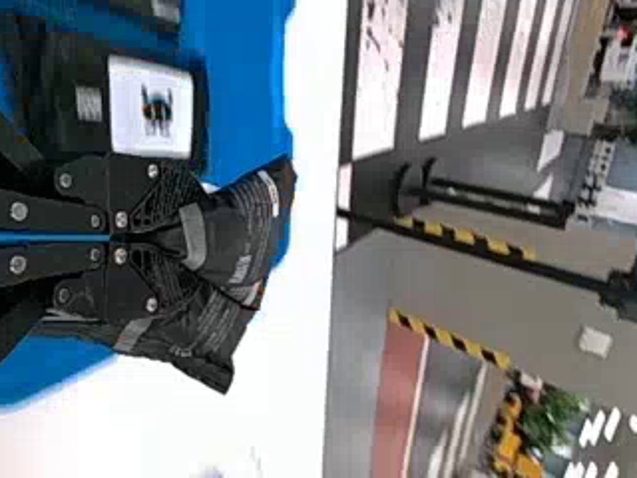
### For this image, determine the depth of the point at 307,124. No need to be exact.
0.48 meters.

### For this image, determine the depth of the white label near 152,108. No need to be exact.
0.29 meters.

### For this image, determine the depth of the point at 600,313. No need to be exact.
2.05 meters.

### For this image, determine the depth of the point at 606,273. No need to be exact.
2.05 meters.

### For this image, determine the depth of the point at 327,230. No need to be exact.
0.57 meters.

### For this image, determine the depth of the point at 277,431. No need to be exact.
0.60 meters.

